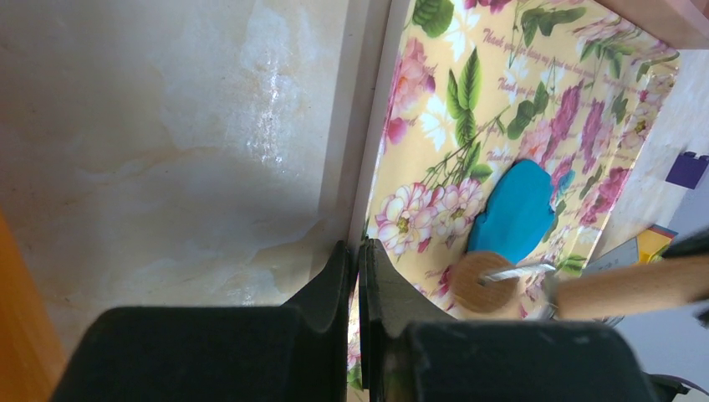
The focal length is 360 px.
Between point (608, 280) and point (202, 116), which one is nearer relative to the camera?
point (202, 116)

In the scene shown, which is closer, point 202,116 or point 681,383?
point 202,116

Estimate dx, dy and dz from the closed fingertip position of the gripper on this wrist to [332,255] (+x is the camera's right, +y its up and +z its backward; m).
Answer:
(-0.010, 0.001, 0.026)

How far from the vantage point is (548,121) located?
209 mm

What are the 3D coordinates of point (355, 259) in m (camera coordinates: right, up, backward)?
(-0.002, -0.021, -0.133)

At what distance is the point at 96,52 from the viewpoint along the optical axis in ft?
0.26

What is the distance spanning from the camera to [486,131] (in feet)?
0.57

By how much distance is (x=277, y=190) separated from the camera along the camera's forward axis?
12.2 centimetres

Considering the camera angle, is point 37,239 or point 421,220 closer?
point 37,239

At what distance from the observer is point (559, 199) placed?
0.876 ft

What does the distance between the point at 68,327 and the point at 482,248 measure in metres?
0.19

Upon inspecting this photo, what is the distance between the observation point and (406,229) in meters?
0.17

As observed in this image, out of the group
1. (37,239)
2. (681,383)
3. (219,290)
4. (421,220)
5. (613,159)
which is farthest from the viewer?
(681,383)

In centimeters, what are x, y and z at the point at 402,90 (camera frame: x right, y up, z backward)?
(1.5, 4.1, -13.2)

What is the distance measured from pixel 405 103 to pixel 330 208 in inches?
1.92

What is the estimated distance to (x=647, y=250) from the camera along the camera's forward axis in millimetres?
495

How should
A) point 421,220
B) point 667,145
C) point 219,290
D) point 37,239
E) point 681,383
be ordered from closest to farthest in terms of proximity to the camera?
point 37,239 < point 219,290 < point 421,220 < point 667,145 < point 681,383

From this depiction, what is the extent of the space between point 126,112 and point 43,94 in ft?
0.05

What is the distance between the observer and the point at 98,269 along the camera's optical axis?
97 millimetres

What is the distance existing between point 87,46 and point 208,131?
3.2 centimetres

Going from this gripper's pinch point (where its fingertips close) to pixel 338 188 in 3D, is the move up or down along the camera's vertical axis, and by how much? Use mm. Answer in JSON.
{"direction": "up", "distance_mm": 24}

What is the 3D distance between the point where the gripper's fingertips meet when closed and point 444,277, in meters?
0.08

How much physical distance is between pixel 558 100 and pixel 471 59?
89 mm

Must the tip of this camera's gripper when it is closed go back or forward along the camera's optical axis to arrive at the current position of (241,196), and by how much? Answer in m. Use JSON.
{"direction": "back", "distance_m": 0.035}

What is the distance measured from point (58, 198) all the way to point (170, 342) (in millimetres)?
78

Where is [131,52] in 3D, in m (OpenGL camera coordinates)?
(-0.053, 0.034, -0.083)

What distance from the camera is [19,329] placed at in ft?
0.27
